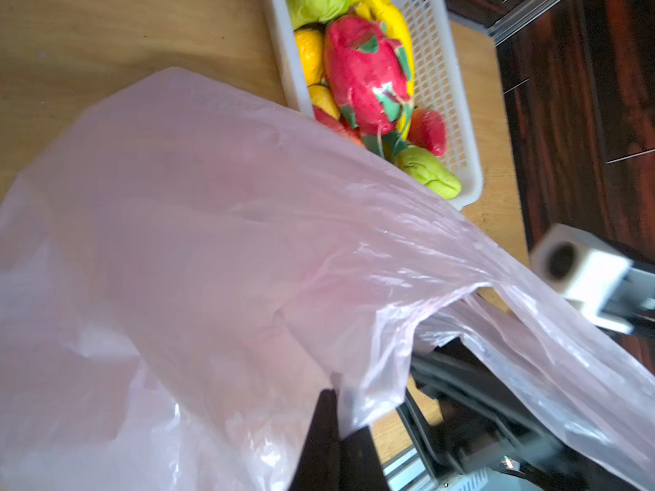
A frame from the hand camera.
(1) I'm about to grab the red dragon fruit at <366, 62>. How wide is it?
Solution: Roughly 3.4 inches.
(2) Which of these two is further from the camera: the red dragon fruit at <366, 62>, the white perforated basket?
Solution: My answer is the white perforated basket.
